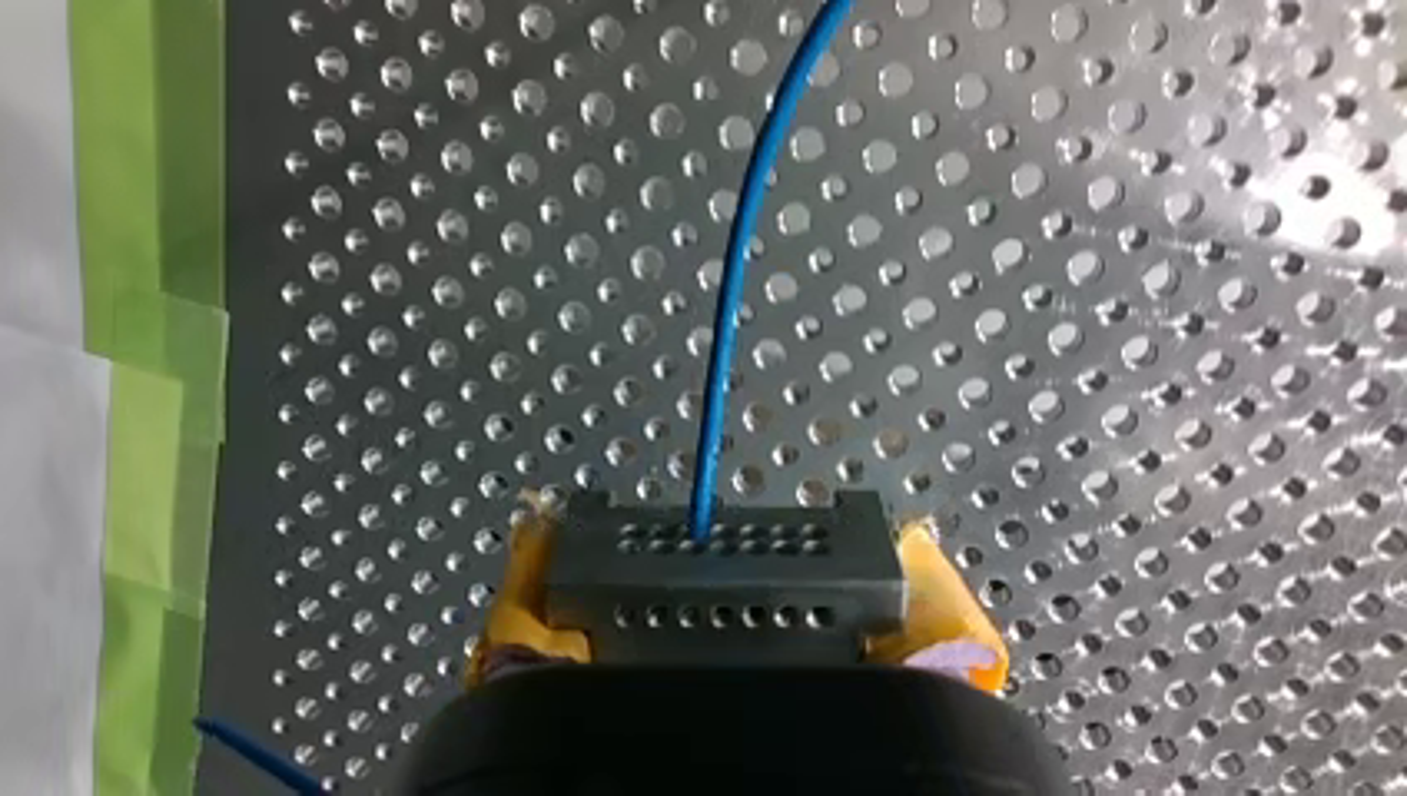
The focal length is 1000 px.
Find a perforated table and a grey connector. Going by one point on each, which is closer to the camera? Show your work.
Perforated table: at (1166, 333), depth ≈ 27.4 cm
Grey connector: at (725, 618), depth ≈ 11.9 cm
Compare the depths: 11.9 < 27.4
Closer: grey connector
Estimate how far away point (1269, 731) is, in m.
0.302
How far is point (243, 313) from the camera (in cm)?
31.8
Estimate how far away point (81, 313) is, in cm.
32.8
